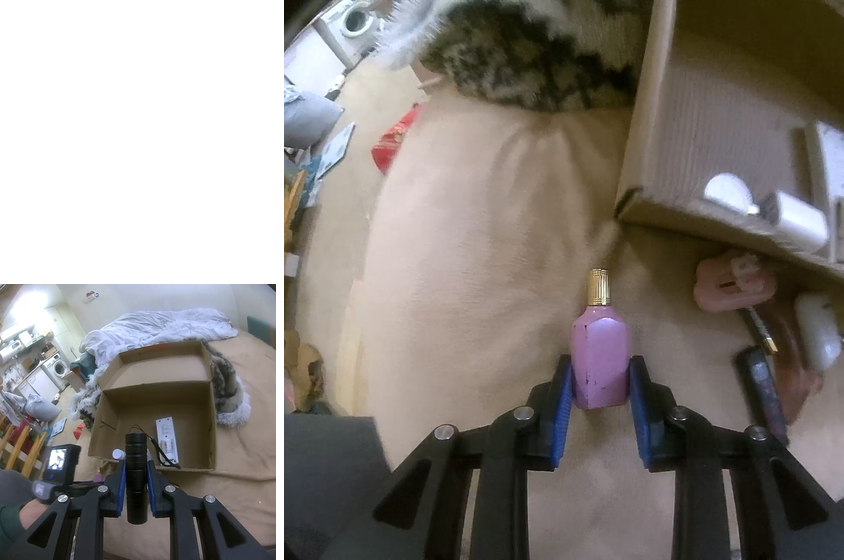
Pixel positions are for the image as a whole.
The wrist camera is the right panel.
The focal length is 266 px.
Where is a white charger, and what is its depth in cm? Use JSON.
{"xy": [819, 332], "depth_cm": 12.4}
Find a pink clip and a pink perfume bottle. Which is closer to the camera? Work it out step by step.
Pink clip: pixel (733, 287), depth ≈ 13.3 cm
Pink perfume bottle: pixel (600, 358), depth ≈ 10.8 cm
Compare the depths: 10.8 < 13.3
Closer to the camera: pink perfume bottle
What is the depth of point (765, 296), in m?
0.131
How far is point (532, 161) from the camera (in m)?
0.147
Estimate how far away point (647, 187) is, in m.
0.057
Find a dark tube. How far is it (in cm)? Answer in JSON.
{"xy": [763, 388], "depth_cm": 13.2}
